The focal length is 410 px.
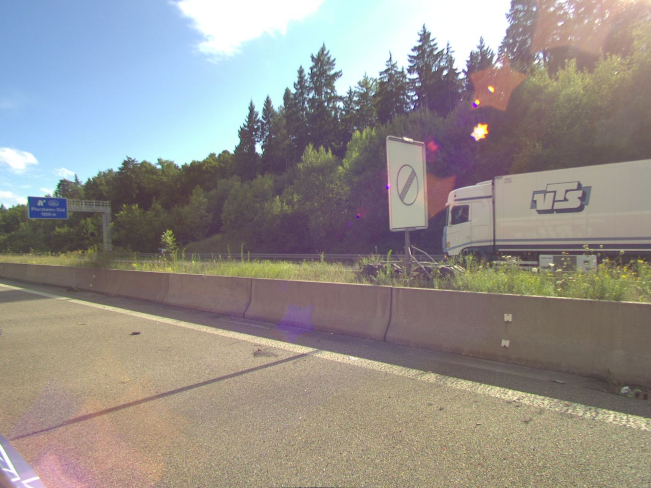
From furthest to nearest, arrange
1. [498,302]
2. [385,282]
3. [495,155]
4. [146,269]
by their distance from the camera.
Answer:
[495,155], [146,269], [385,282], [498,302]

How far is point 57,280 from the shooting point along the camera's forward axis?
54.7ft

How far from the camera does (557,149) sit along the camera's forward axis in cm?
2287

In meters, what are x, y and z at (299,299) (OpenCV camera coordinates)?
(-0.51, 1.02, 7.79)

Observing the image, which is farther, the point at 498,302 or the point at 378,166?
the point at 378,166

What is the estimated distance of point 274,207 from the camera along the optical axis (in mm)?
37610

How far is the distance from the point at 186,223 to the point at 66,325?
50.0 meters

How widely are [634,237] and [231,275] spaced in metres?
13.2

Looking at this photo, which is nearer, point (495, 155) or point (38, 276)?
point (38, 276)

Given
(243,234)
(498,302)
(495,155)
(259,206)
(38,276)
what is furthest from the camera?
(243,234)

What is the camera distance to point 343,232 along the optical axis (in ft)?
118

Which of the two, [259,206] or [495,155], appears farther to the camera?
[259,206]

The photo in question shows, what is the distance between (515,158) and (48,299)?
87.5 feet

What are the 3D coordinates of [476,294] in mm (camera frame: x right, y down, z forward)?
(2079, 679, 5632)

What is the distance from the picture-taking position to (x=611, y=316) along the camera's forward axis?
4643 millimetres

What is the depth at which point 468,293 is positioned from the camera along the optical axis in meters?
5.72

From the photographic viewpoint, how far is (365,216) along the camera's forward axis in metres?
30.2

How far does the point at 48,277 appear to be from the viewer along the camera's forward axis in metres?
17.7

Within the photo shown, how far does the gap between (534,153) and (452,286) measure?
20266 mm

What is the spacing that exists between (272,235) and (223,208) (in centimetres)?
1521

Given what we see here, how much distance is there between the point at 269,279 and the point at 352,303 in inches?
87.2

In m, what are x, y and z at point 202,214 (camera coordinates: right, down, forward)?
(-15.86, -3.77, 52.24)

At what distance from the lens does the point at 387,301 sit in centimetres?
657
